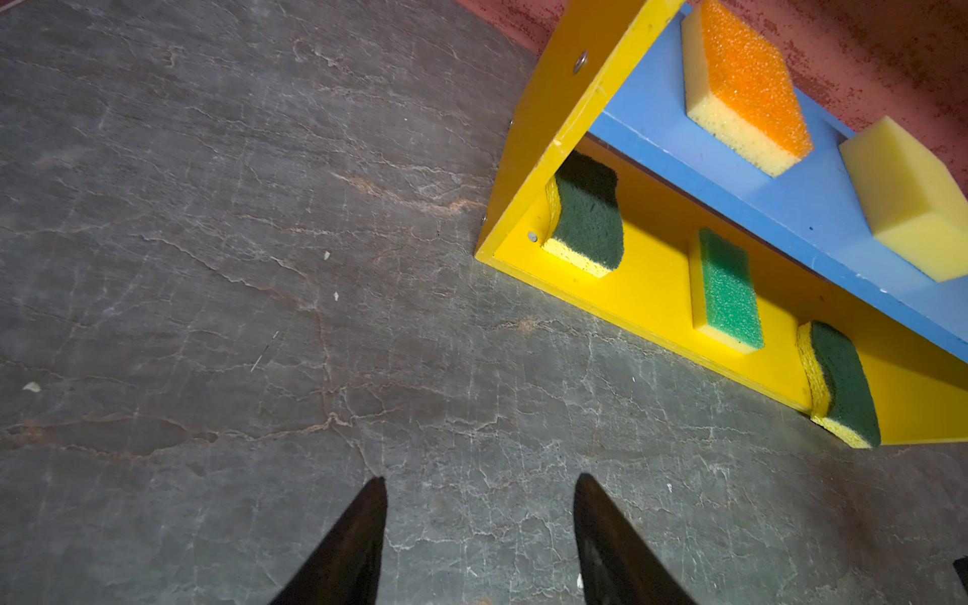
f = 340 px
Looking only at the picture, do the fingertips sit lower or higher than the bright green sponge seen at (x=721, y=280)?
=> Lower.
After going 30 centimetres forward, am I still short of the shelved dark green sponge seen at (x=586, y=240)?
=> No.
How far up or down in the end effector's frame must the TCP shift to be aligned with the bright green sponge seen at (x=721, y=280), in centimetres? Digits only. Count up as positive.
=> -5
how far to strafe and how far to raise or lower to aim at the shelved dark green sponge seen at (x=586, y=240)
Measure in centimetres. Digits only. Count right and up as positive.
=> 9, 0
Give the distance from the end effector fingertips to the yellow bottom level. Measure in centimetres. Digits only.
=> 28
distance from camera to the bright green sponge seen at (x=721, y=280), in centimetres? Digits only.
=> 35
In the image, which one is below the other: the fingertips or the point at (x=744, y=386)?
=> The fingertips.
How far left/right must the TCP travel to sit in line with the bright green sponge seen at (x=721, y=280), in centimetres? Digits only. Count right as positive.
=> 25
